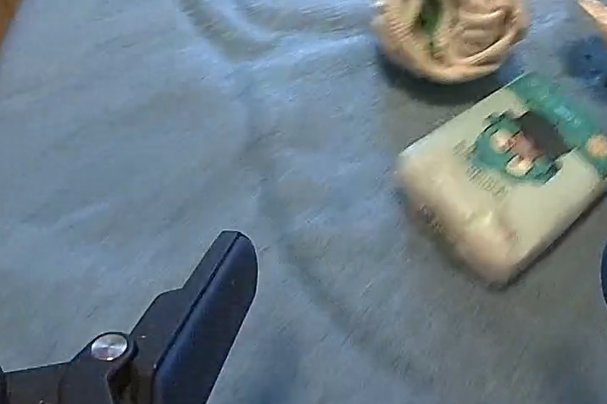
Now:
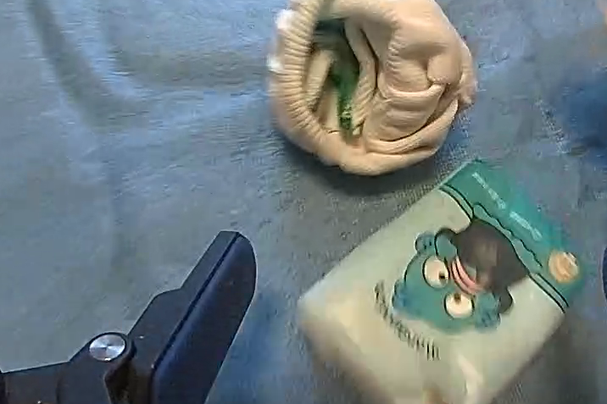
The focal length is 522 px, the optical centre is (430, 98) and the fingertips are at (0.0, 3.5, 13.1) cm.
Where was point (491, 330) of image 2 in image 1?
[544, 185]
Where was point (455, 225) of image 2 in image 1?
[515, 112]
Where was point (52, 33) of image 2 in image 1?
out of view
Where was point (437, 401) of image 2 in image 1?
[504, 229]
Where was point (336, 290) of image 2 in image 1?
[426, 147]
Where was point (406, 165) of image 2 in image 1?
[478, 77]
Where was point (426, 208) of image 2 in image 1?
[492, 101]
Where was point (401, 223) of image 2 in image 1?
[475, 109]
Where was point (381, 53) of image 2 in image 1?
out of view
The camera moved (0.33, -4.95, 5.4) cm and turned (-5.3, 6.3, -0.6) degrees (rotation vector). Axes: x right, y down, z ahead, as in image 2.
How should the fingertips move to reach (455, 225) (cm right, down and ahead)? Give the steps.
Same point in image 1: (515, 112)
Lens distortion: small
With the camera's turn undone = (515, 112) rotated by (5.3, -6.3, 0.6) degrees = (457, 64)
Shift in y = 64 - 225 = -161 px
Pixels from centre = 64 - 98 = -34 px
Depth = (focal length × move down - pixels from centre × move ahead) / shift = (522 × (-4.95) - (-34) × 5.4) / (-161) = (-2583.9 - (-183.6)) / (-161) = -2400.3 / (-161) = 14.9 cm
Right of the camera = (x - centre x) × depth / focal length = (455 - 430) × 14.9 / 522 = 0.7 cm
Down from the camera = (y - centre y) × depth / focal length = (225 - 98) × 14.9 / 522 = 3.6 cm
Offset = (right, down, depth) - fingertips = (0.7, 3.6, 14.9) - (0.0, 3.5, 13.1) = (0.7, 0.1, 1.8) cm
Between the fingers? no
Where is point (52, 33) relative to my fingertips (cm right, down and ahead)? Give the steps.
Same point in image 1: out of view, so can't triangulate
Depth ≈ 17.1 cm
Right of the camera ≈ -15.5 cm
Down from the camera ≈ -2.7 cm
Offset = (right, down, depth) - fingertips = (-15.5, -2.7, 17.1) - (0.0, 3.5, 13.1) = (-15.5, -6.2, 4.0) cm
Between the fingers? no
